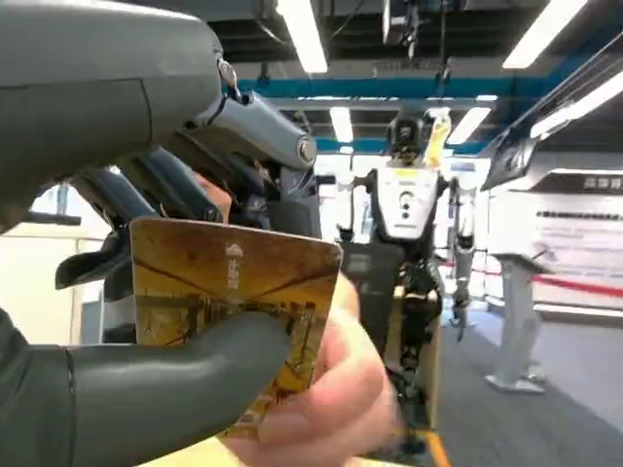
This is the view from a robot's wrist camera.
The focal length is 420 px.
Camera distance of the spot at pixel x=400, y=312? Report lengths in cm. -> 203.3 cm
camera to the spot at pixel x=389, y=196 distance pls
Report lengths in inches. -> 71.9 in
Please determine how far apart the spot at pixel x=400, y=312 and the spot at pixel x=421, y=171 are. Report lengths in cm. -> 67.9 cm
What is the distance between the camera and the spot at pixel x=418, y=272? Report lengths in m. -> 1.954 m
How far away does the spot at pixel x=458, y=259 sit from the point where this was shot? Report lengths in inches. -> 74.5 in
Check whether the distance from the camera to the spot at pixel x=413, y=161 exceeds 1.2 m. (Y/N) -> Y
